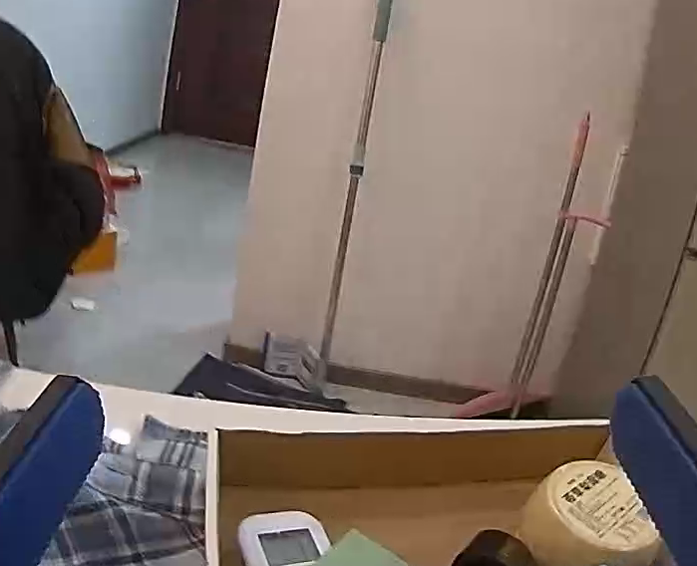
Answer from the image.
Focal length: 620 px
point column 259, row 231 camera depth (feet) = 5
depth at point column 665, row 6 (feet) = 4
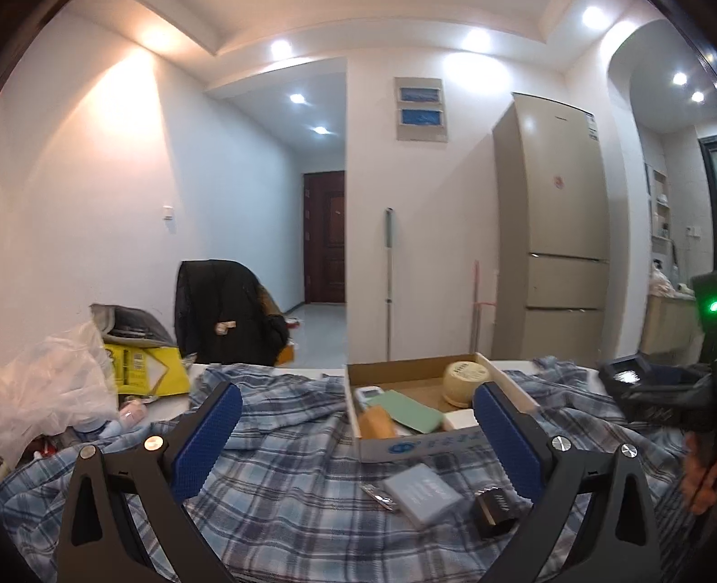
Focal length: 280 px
the black coat seen at column 223, row 314 camera depth (feet) = 4
depth at the round yellow tub seen at column 466, row 382 (feet) = 1
